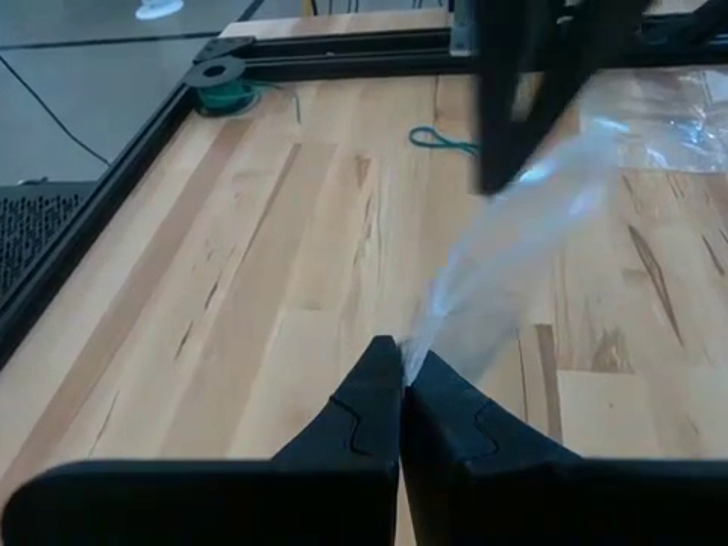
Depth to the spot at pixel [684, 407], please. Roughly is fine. Approximately 26 cm.
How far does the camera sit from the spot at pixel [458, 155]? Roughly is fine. Close to 43 cm.
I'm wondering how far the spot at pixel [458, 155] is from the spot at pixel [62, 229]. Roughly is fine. It comes to 34 cm.
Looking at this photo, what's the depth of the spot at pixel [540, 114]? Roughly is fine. It's 12 cm away.
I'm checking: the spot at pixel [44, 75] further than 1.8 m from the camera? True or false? true
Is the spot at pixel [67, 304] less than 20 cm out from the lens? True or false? false
